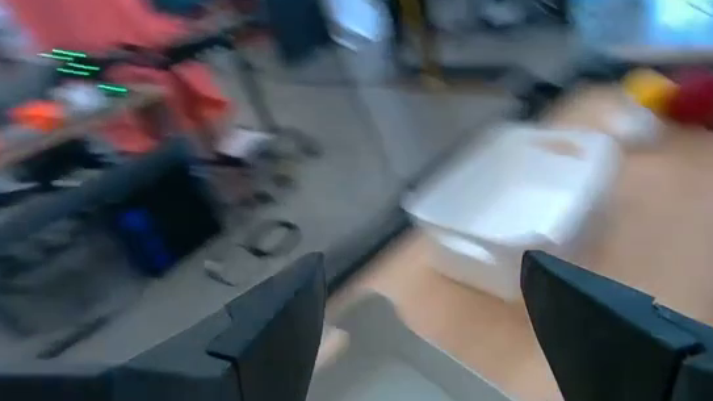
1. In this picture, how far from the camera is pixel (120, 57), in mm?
Pixel (120, 57) lies at roughly 2769 millimetres from the camera.
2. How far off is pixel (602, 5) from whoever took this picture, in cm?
The estimated depth of pixel (602, 5) from the camera is 418 centimetres.
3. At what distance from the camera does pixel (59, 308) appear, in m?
Pixel (59, 308) lies at roughly 2.49 metres from the camera.
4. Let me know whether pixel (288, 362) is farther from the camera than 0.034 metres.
Yes.
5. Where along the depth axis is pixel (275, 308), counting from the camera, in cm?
Pixel (275, 308) has a depth from the camera of 8 centimetres.
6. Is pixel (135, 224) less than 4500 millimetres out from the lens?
Yes.
